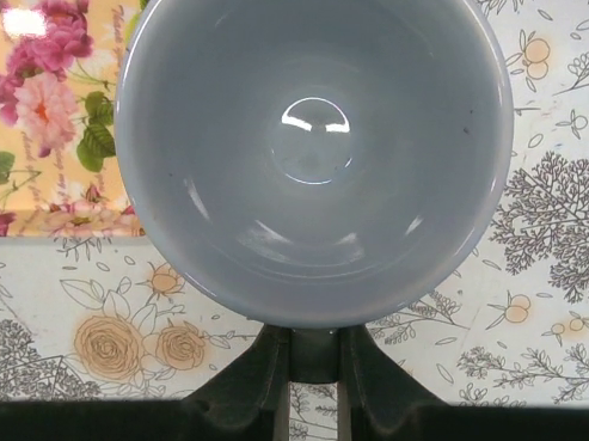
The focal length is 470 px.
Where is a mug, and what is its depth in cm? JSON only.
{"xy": [314, 115], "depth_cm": 12.7}
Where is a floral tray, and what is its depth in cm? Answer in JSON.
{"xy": [32, 37], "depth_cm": 21.1}
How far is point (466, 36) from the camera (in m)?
0.10
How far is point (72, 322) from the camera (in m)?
0.26
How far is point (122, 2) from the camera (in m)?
0.20
